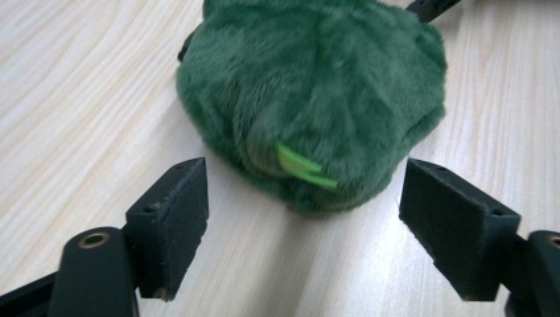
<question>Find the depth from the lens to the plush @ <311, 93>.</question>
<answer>5.2 inches</answer>
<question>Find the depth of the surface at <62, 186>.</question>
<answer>6.6 inches</answer>
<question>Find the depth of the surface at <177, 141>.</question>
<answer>7.3 inches</answer>
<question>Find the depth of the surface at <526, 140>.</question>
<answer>7.7 inches</answer>
